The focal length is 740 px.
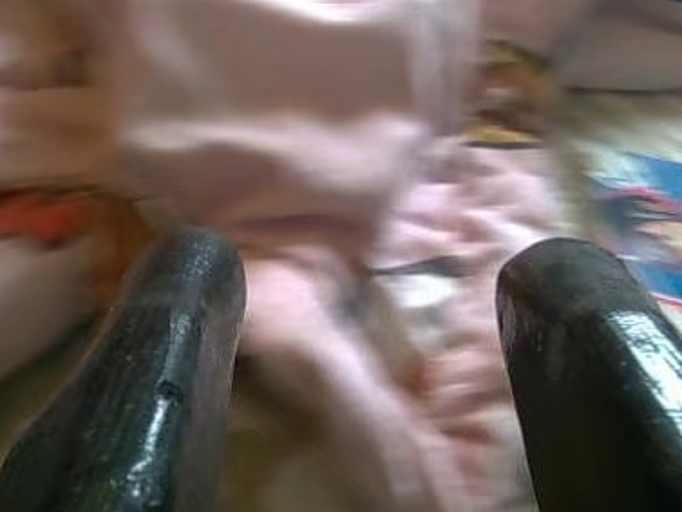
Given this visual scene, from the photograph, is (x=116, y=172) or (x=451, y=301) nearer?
(x=116, y=172)

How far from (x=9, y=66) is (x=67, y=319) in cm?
11.0

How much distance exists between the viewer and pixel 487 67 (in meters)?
0.375

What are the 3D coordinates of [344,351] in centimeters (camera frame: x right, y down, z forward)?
(0.1, 3.2, 24.6)

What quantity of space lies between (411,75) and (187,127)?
0.334ft

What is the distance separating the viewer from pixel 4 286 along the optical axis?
0.238 m

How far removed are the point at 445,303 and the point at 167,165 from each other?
0.389 ft

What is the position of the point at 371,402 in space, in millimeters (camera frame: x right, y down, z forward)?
(10, 49, 243)

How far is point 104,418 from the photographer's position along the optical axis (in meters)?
0.060

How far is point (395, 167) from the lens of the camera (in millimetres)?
287

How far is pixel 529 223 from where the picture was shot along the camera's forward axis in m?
0.328

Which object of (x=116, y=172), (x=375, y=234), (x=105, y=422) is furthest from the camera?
(x=375, y=234)

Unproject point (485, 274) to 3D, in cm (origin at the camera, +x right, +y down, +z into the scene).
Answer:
(5.9, 0.7, 30.1)

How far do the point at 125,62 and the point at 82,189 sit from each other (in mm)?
50

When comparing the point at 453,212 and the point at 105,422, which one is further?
the point at 453,212

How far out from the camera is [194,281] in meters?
0.084

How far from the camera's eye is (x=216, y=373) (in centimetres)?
7.9

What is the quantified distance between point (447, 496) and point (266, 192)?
12.0 centimetres

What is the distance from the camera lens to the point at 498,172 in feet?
1.135

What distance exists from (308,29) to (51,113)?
0.106 m

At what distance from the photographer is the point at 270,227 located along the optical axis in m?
0.257

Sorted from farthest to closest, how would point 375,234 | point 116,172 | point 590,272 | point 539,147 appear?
point 539,147
point 375,234
point 116,172
point 590,272
